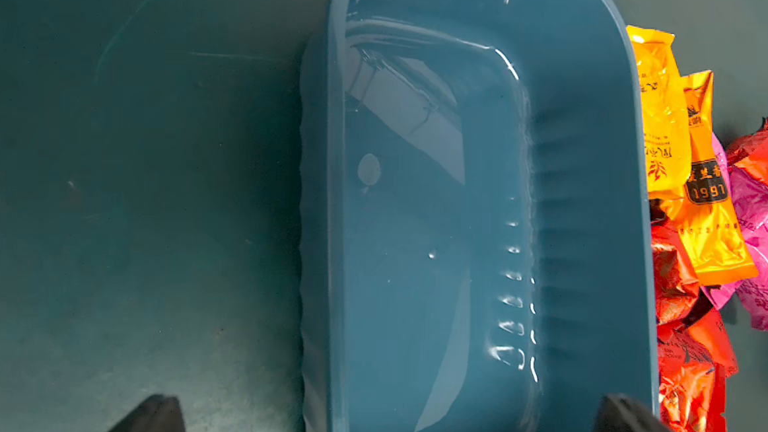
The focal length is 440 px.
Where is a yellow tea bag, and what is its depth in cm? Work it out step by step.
Position in the image: (668, 151)
Edge pixels: (651, 29), (672, 196)
Size in pixels = √((672 - 651)² + (196 - 29)²) = 168 px
Physical size ≈ 9.9 cm
Distance from the camera = focal length · physical size / size in pixels = 440 · 9.9 / 168 = 25.9 cm
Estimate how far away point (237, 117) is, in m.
0.183
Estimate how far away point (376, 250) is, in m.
0.210
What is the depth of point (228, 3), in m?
0.185
